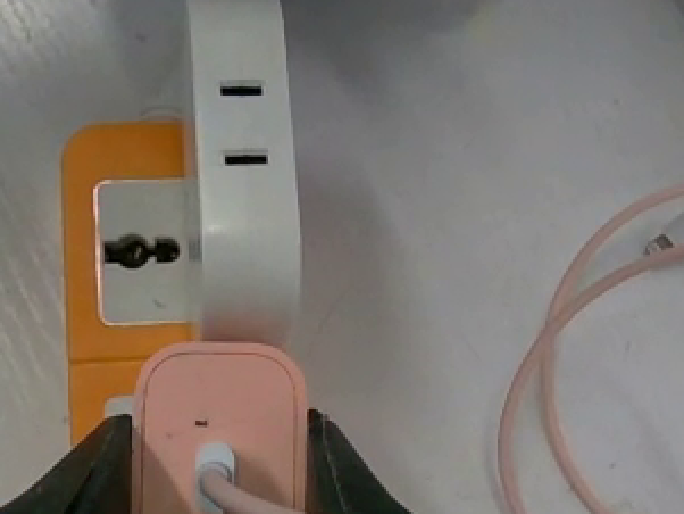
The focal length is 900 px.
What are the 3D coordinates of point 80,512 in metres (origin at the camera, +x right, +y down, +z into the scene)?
(-0.030, 0.029, 0.099)

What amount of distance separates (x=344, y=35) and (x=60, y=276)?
104mm

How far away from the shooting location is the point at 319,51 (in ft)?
0.83

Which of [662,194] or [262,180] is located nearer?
[262,180]

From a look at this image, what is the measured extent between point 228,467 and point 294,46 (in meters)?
0.16

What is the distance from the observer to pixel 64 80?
0.24 m

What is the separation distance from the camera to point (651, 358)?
0.25 m

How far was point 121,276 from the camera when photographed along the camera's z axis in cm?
18.4

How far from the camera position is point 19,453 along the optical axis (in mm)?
211

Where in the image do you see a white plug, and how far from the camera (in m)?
[242,167], 0.155 m

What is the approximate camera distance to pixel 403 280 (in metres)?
0.24

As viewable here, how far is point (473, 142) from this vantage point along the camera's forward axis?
0.843 ft

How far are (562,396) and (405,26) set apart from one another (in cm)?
11.2

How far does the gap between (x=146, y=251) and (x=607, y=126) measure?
14.6 cm

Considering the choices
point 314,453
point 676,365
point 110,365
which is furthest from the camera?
point 676,365

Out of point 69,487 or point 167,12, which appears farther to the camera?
point 167,12

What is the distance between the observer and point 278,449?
137 millimetres

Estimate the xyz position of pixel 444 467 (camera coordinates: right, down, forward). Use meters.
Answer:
(0.026, 0.055, 0.233)
